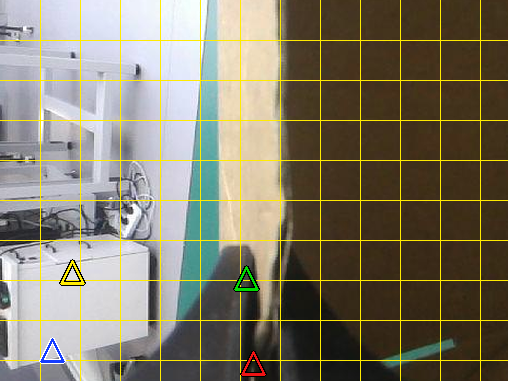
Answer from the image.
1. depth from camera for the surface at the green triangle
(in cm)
About 10.1 cm.
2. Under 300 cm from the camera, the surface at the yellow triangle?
no
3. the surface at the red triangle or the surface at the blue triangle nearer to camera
The surface at the red triangle sits closer.
